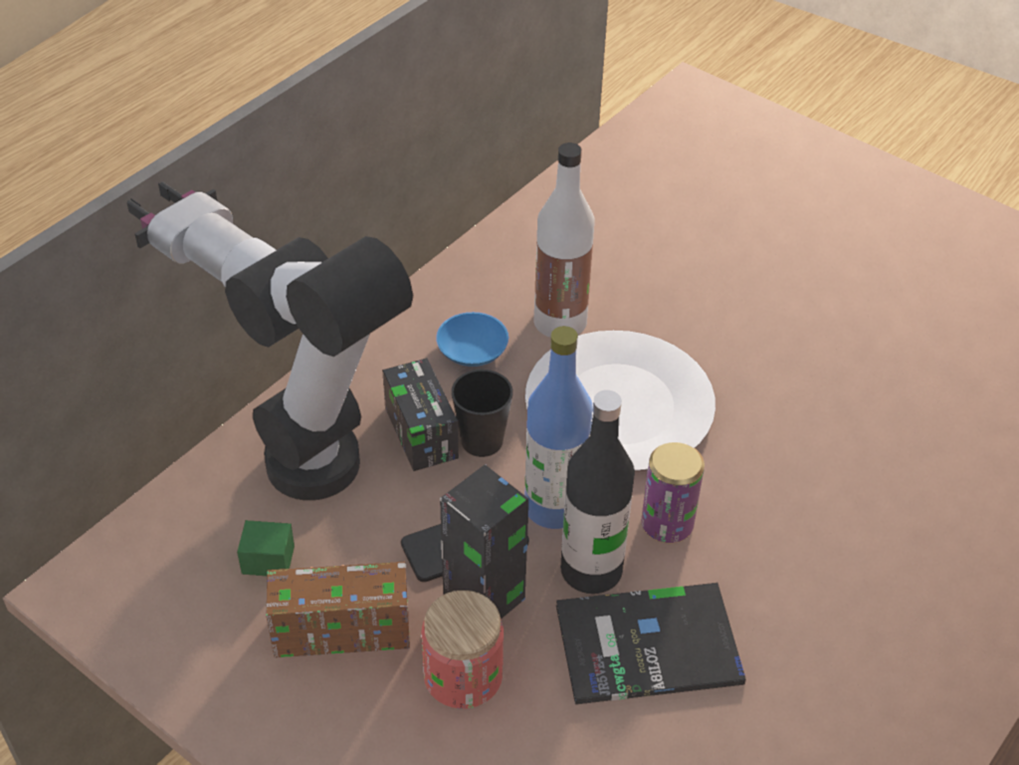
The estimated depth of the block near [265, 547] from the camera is 1.69 metres.
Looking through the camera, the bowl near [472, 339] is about 1.99 metres away.
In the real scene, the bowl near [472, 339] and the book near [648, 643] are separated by 0.54 metres, point to point.
